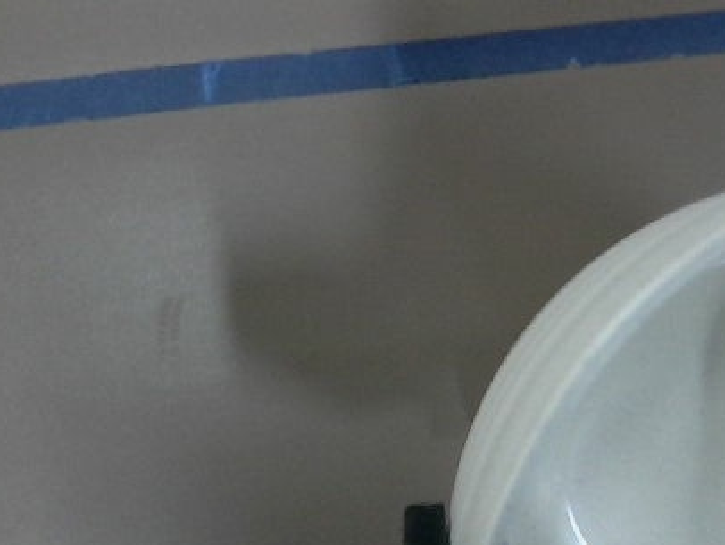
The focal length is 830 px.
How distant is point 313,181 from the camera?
0.638ft

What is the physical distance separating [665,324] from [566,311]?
5.1cm

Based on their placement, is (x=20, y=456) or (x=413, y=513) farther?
(x=20, y=456)

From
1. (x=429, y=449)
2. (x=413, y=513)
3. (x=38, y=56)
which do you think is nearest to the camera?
(x=413, y=513)

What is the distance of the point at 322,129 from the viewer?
0.19 metres

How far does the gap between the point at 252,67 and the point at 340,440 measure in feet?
0.30

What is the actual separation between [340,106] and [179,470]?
0.317 feet

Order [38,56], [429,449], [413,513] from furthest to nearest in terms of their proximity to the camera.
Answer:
[429,449] > [38,56] > [413,513]

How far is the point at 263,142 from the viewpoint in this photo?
0.19 m

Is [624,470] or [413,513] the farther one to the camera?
[624,470]

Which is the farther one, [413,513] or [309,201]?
[309,201]

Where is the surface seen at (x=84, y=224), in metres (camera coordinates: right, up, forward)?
(-0.064, 0.011, 0.193)

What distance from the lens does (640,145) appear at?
19.7 centimetres

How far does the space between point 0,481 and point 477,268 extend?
12.6 centimetres

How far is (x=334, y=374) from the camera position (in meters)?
0.20

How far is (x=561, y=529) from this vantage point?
197 mm

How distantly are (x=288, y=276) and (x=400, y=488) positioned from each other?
0.06m

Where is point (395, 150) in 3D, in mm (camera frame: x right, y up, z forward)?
(8, 29, 194)

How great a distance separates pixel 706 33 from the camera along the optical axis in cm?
19.3

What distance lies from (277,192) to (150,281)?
0.04 metres

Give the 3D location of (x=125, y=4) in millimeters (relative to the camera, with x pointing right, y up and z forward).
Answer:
(-53, 60, 185)

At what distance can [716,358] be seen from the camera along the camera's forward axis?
197mm

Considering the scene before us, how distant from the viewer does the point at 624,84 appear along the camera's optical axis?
194 millimetres
